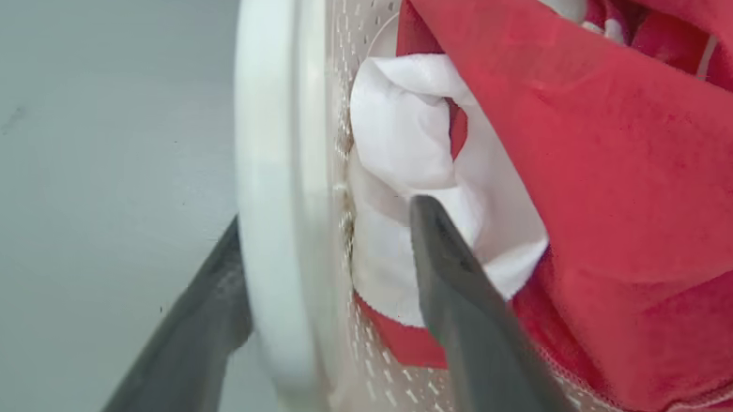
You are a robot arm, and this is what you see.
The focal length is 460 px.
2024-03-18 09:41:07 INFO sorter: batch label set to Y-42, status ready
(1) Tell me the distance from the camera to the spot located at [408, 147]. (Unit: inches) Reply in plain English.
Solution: The image puts the spot located at [408, 147] at a depth of 7.0 inches.
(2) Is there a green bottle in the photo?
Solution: No, there is no green bottle in the photo.
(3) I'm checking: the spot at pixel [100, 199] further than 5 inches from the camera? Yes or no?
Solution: yes
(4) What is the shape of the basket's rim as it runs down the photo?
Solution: a gentle curve
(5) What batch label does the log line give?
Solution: The batch label is Y-42.
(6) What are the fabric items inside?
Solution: a white basket with small holes
